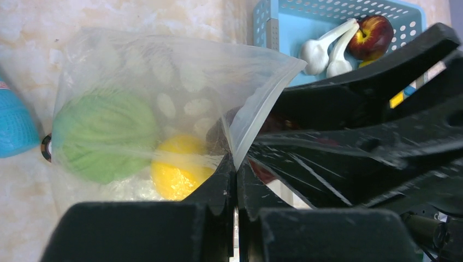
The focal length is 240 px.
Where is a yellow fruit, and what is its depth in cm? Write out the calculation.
Position in the image: (179, 173)
Edge pixels: (155, 186), (204, 144)
Span in pixels = sqrt((204 - 155)^2 + (186 - 144)^2) = 65 px
Real span ≈ 6.6 cm
Distance from the camera = focal length * real span / span in pixels = 240 * 6.6 / 65 = 24.4 cm
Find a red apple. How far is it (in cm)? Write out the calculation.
Position in the image: (370, 41)
Edge pixels: (357, 31), (388, 45)
Span in pixels = sqrt((388 - 357)^2 + (45 - 31)^2) = 34 px
Real span ≈ 5.4 cm
Distance from the camera = focal length * real span / span in pixels = 240 * 5.4 / 34 = 38.1 cm
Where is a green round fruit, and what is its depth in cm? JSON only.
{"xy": [105, 126], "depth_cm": 22.6}
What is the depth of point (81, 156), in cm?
22.1
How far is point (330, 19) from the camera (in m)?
0.409
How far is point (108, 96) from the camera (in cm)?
23.6
